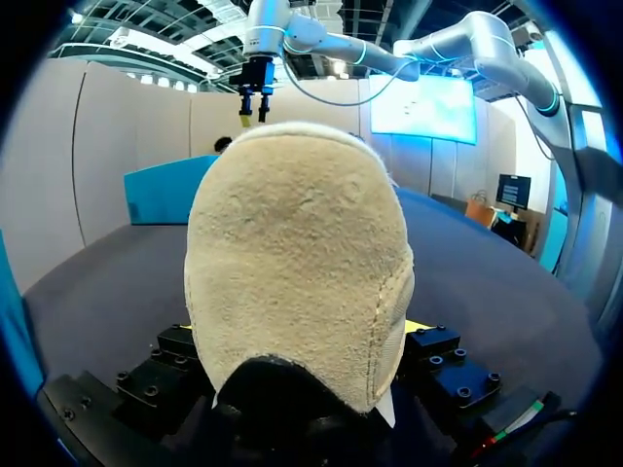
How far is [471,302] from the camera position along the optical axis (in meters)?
0.152

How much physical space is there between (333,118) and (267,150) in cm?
244.2

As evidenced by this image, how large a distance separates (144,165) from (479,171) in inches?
127.78

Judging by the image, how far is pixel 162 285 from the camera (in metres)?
0.180

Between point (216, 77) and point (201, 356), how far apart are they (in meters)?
5.228

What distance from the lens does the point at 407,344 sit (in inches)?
2.86

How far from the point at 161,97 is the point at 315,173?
8.039ft

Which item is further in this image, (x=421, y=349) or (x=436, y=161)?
(x=436, y=161)

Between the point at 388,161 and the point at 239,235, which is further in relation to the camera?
the point at 388,161

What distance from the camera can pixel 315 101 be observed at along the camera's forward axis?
6.732ft

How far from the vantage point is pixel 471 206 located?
1326 mm

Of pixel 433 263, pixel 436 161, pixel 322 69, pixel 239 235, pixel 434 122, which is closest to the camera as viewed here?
pixel 239 235

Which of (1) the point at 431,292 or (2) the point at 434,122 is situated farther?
(2) the point at 434,122

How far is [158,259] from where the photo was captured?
23.6 cm

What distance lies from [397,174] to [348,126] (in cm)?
75.7

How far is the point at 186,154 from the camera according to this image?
6.494 feet

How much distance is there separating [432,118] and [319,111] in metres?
1.279

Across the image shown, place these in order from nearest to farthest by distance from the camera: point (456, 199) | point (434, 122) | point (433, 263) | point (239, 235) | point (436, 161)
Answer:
point (239, 235) → point (433, 263) → point (456, 199) → point (434, 122) → point (436, 161)

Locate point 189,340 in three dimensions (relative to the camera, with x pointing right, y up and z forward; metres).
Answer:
(-0.048, -0.041, 0.065)

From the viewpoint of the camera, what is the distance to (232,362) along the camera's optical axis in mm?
43

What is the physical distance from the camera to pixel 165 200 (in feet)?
1.225

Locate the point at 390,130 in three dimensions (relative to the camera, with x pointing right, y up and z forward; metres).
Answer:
(0.772, 1.027, 1.668)

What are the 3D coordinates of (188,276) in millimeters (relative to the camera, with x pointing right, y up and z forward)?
(-34, -11, 50)
